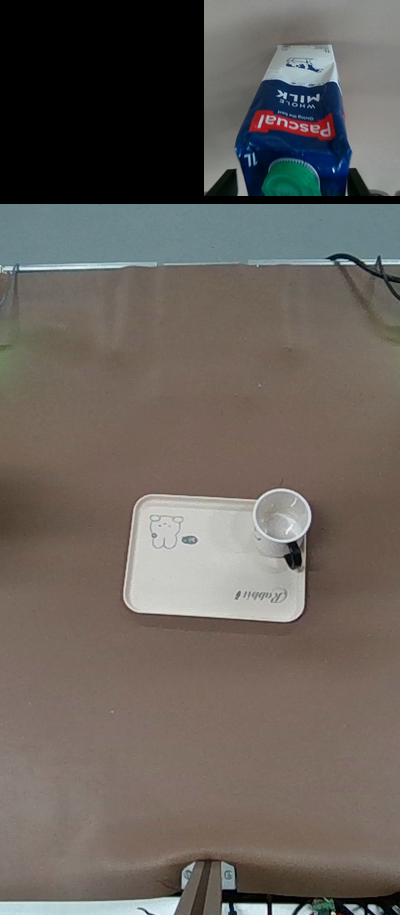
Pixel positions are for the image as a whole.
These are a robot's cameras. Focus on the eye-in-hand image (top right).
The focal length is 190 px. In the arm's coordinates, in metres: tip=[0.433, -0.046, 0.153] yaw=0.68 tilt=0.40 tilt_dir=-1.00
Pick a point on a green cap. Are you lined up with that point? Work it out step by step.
Green cap: at (291, 188)
Going straight down, the gripper lands at: (300, 90)
Error right in the image: about 0.006 m, after correcting for the viewing angle (in raw pixels, the point is left of the landing spot)
Error up in the image: about 0.040 m, after correcting for the viewing angle (in raw pixels, the point is below the landing spot)
Image right, in the arm's axes = (cos(yaw), sin(yaw)) = (cos(0.68), sin(0.68)) = (0.778, 0.629)
Image up, in the arm's axes = (-sin(yaw), cos(yaw)) = (-0.629, 0.778)
Move = error right * image right + error up * image up = 0.006 * (0.778, 0.629) + 0.040 * (-0.629, 0.778) = (-0.020, 0.035) m
Goal = tip + move = (0.433, -0.046) + (-0.020, 0.035) = (0.413, -0.011) m
Distance to move = sqrt((-0.020)^2 + 0.035^2) = 0.040 m
Lined up (within 0.02 m)? 0.040 >= 0.02, so no
